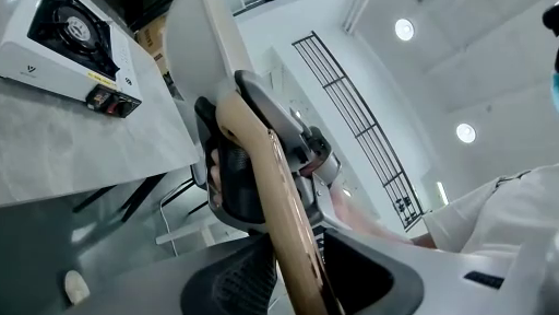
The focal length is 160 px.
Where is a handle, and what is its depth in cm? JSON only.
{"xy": [289, 236], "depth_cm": 9.2}
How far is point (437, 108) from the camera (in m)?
2.952
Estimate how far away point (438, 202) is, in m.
3.528
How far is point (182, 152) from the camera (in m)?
0.577
